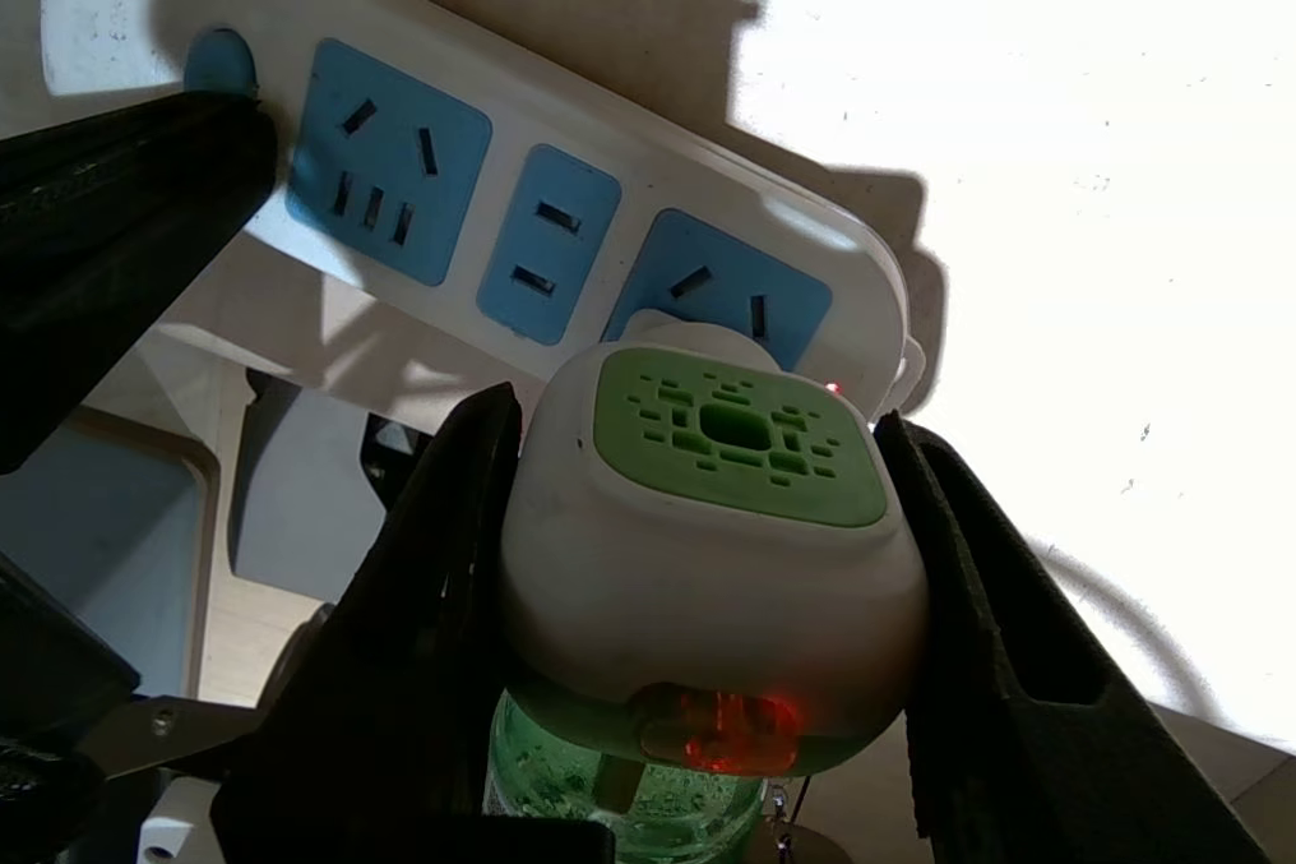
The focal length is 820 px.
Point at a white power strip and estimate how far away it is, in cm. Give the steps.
Pixel: (544, 106)
Opposite edges: (418, 318), (545, 61)
Apparent size = sqrt((545 - 418)^2 + (318 - 61)^2) = 287 px
Real size: about 5.9 cm
Distance = focal length * real size / apparent size = 820 * 5.9 / 287 = 16.9 cm
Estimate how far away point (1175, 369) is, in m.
0.200
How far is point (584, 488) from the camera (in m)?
0.084
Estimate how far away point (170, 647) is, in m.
1.211
